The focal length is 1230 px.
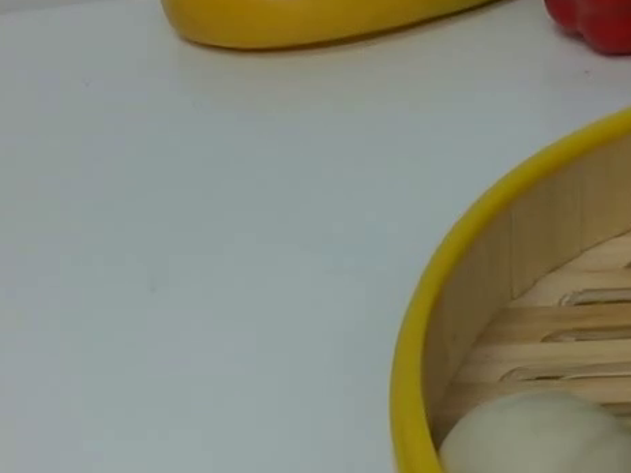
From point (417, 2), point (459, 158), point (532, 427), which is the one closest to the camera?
point (532, 427)

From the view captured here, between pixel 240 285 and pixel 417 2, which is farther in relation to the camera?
pixel 417 2

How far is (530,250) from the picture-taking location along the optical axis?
343mm

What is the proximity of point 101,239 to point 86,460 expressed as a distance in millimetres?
102

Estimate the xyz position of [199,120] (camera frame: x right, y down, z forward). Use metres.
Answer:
(-0.043, -0.043, 0.464)

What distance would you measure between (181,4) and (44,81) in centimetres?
6.4

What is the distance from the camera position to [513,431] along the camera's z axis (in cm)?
24.4

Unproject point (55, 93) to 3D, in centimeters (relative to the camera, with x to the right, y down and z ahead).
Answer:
(-10.3, -5.6, 49.3)

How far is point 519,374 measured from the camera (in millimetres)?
319

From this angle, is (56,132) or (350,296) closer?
(350,296)

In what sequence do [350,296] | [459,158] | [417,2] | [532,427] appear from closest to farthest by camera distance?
[532,427], [350,296], [459,158], [417,2]

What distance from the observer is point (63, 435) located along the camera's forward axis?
335 millimetres

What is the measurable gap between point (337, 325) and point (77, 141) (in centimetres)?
15.3

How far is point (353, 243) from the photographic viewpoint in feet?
1.285

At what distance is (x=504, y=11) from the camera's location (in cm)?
51.0

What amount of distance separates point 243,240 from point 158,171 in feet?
0.185

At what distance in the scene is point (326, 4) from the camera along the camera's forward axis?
0.480m

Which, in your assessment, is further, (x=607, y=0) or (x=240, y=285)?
(x=607, y=0)

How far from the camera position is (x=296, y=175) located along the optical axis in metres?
0.428

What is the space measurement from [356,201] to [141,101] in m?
0.115

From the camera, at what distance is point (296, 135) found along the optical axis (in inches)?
17.70

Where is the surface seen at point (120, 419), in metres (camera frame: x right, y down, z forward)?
(-0.054, 0.050, 0.337)
